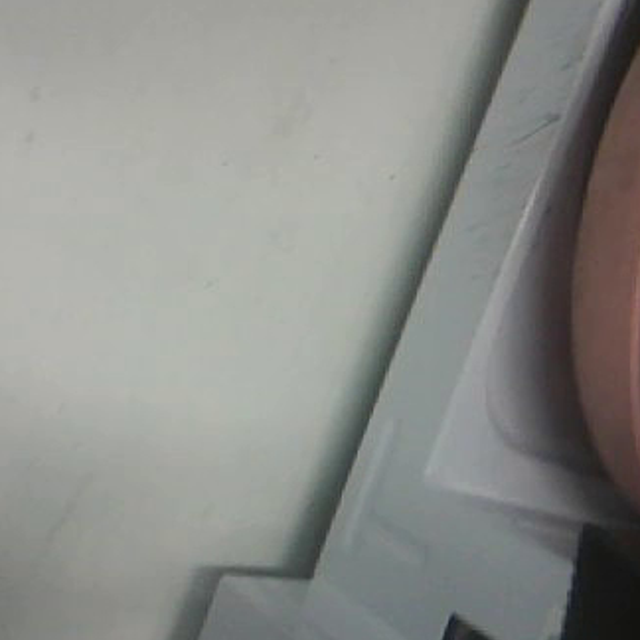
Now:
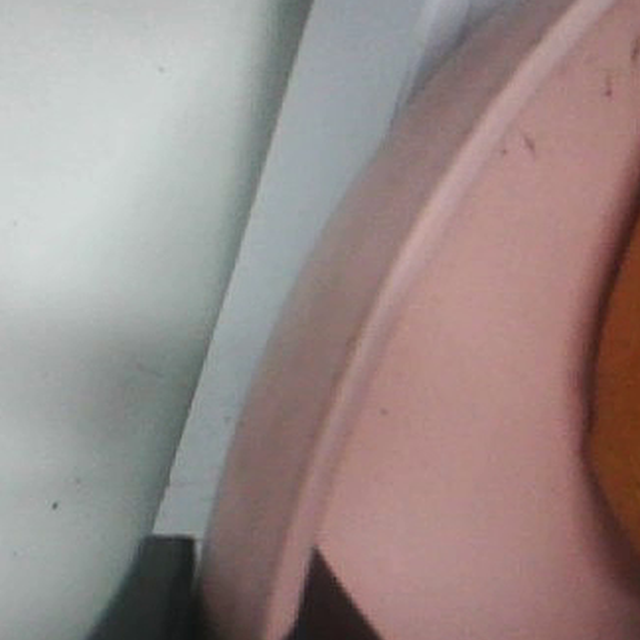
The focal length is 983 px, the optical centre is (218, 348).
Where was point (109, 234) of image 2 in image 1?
[442, 10]
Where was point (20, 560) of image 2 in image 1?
[377, 201]
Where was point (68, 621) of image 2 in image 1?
[394, 248]
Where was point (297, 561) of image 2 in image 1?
moved
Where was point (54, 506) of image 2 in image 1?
[396, 173]
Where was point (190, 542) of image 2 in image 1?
on the gripper
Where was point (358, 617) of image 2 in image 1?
on the gripper
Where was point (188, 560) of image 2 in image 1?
on the gripper
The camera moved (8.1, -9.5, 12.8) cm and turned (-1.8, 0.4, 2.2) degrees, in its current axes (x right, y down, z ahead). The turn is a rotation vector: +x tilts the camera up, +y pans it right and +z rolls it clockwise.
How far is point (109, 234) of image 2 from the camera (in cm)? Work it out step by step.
Same point in image 1: (442, 10)
Lens distortion: small
Without the rotation = (442, 10) rotated by (1.8, -0.4, -2.2) degrees = (423, -33)
Disparity in x = 423 - 109 = 314 px
Pixels from centre = 423 - 218 = 205 px
Depth = (focal length · move right - pixels from centre · move ahead) / disparity = (983 · 8.1 - 205 · 12.8) / 314 = (7962.3 - 2624) / 314 = 5338.3 / 314 = 17.0 cm
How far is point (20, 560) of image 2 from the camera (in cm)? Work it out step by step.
Same point in image 1: (377, 201)
Lens distortion: small
Without the rotation = (377, 201) rotated by (1.8, -0.4, -2.2) degrees = (364, 164)
Disparity in y = 164 - 560 = -396 px
Pixels from centre = 164 - 348 = -184 px
Depth = (focal length · move down - pixels from centre · move ahead) / disparity = (983 · (-9.5) - (-184) · 12.8) / (-396) = (-9338.5 - (-2355.2)) / (-396) = -6983.3 / (-396) = 17.6 cm
